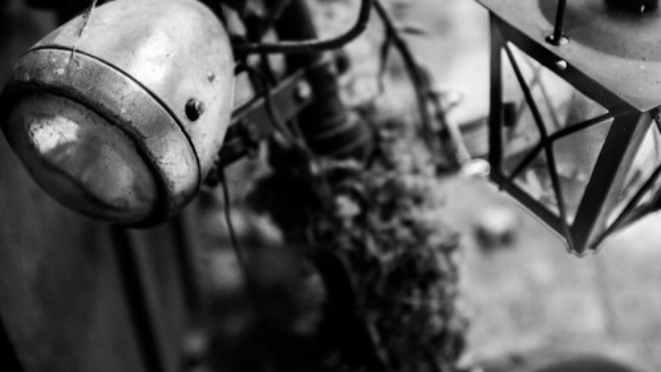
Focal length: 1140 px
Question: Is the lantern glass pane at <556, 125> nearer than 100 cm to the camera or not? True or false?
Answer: true

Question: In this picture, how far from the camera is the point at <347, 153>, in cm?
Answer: 57.7 cm

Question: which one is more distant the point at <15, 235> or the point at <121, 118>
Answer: the point at <15, 235>

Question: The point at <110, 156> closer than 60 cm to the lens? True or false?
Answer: true

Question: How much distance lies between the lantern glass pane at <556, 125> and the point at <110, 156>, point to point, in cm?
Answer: 18.3 cm

